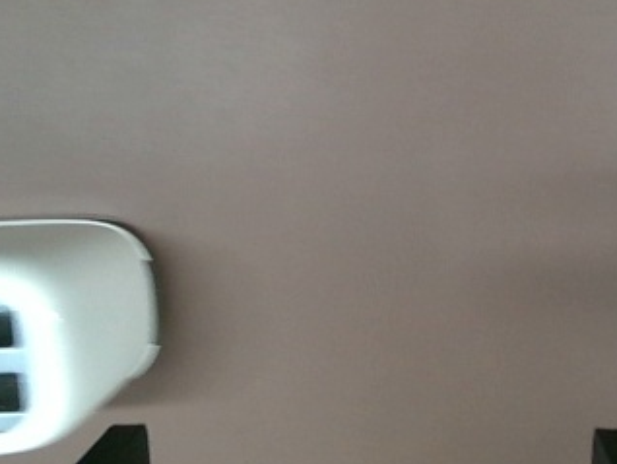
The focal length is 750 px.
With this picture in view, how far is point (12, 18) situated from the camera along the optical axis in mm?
628

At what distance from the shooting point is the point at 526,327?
610 millimetres

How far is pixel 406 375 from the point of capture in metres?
0.630

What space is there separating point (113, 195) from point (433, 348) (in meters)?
0.291

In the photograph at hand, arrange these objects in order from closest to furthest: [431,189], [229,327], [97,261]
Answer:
[97,261]
[431,189]
[229,327]

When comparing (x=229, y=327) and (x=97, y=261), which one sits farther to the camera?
(x=229, y=327)

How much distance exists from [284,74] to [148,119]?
4.56 inches

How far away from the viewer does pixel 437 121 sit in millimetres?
595

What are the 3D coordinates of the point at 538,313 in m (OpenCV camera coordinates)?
(0.190, 0.068, 0.607)

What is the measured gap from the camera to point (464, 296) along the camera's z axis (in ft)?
2.013

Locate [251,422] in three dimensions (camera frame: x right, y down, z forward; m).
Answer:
(-0.046, 0.159, 0.654)

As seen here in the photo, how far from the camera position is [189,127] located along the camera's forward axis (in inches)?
24.52

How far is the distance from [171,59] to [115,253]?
159mm

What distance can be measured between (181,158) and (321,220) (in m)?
0.124

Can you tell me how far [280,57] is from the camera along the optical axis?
0.604 m

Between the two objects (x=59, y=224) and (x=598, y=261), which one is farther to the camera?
(x=59, y=224)

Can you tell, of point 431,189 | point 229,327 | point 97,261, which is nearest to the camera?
point 97,261

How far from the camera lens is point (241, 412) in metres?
0.654

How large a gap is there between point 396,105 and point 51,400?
0.323 metres

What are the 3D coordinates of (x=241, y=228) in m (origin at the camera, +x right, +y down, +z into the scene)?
(-0.053, -0.004, 0.630)

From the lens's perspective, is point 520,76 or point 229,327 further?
point 229,327

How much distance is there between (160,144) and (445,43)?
0.244 meters

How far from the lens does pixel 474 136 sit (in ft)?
1.944
